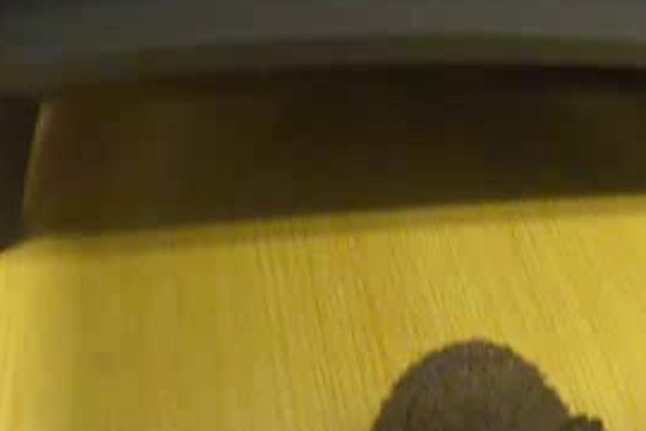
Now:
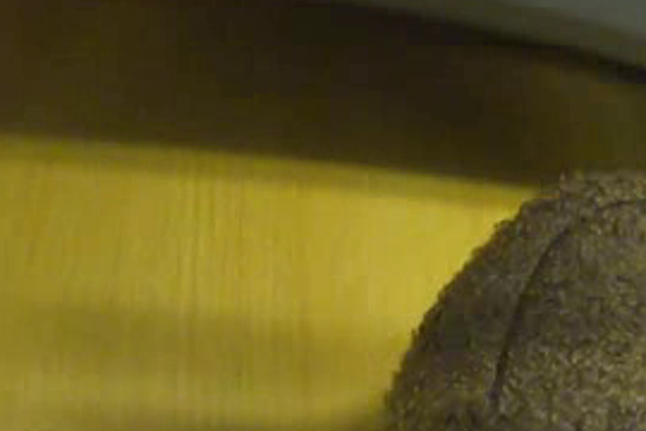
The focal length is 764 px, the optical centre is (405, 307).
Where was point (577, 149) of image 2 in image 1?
[588, 158]
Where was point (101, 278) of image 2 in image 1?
[204, 336]
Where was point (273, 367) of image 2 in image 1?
[366, 385]
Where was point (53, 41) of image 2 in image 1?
[116, 151]
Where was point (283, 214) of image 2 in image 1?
[347, 259]
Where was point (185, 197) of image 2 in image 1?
[261, 259]
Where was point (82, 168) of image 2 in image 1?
[168, 251]
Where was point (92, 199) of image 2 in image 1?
[182, 274]
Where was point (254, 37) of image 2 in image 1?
[288, 117]
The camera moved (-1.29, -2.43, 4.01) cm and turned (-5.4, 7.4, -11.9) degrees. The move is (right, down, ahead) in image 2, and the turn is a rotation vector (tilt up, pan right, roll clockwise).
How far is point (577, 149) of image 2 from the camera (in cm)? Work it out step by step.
Match in image 1: (588, 158)
Lens distortion: too large to triangulate
Estimated depth: about 37.4 cm
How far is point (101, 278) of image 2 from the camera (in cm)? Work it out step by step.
Match in image 1: (204, 336)
Lens distortion: too large to triangulate
Estimated depth: about 25.2 cm
